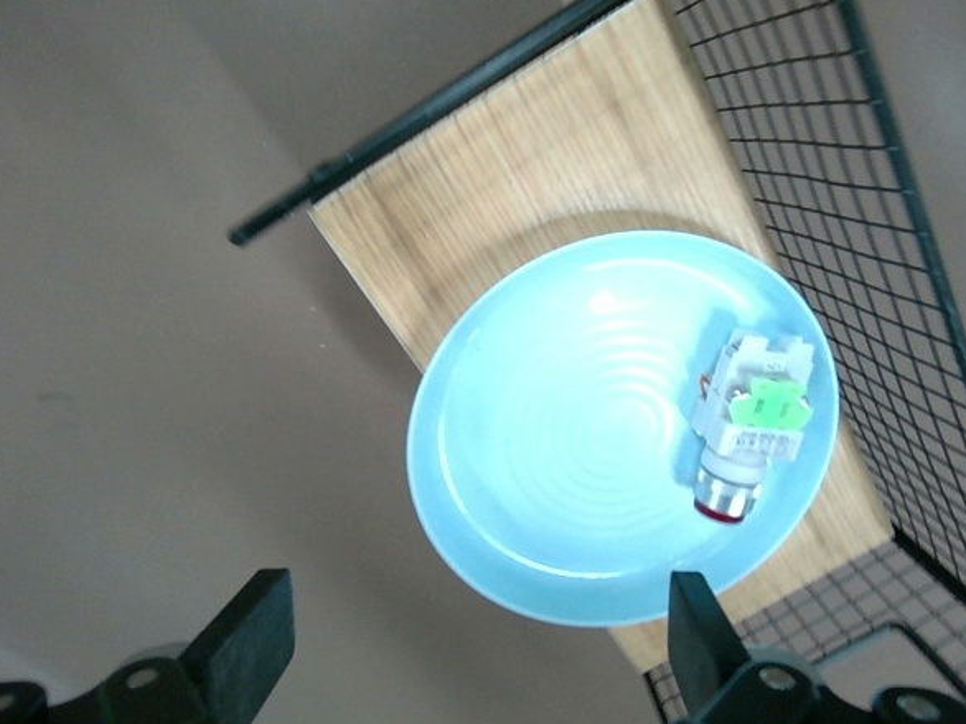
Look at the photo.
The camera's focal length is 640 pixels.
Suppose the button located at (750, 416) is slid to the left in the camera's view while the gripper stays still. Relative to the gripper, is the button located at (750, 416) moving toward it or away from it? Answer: toward it
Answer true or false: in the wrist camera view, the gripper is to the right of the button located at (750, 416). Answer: false
